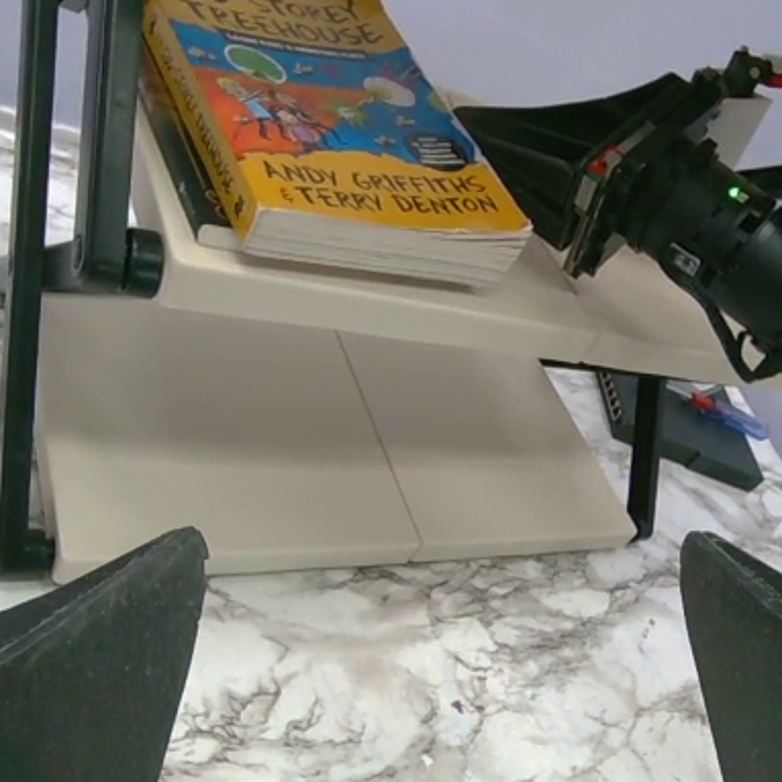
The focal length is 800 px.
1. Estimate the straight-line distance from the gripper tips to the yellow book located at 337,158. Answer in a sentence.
The distance separating the yellow book located at 337,158 from the fingertips is 24.0 cm.
